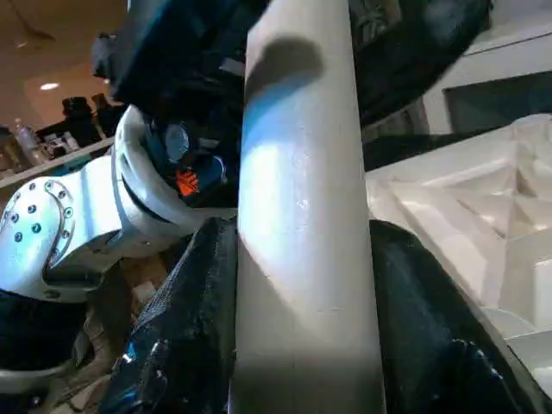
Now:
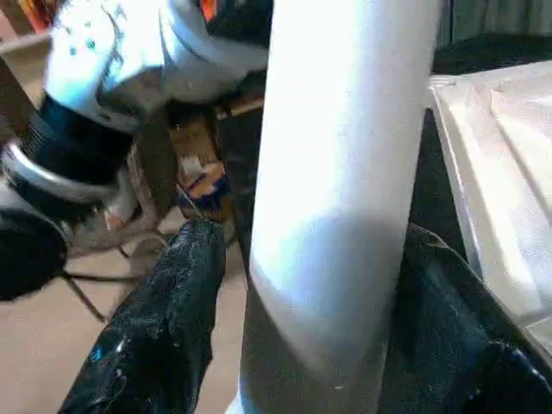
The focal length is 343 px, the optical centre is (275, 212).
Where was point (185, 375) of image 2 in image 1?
on the gripper
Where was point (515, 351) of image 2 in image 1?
on the gripper
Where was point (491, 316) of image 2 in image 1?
on the gripper
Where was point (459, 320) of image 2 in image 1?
on the gripper
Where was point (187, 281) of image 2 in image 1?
on the gripper
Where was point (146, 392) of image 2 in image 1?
on the gripper
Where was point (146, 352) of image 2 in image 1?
on the gripper
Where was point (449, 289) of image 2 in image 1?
on the gripper
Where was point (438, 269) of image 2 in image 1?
on the gripper
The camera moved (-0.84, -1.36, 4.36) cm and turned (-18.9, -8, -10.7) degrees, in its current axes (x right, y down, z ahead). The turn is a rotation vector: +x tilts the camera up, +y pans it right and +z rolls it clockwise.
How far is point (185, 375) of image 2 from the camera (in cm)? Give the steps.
In image 1: it moves with the camera, so can't triangulate
Depth ≈ 6.3 cm
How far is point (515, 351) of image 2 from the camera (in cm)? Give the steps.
In image 1: it moves with the camera, so can't triangulate
Depth ≈ 5.6 cm
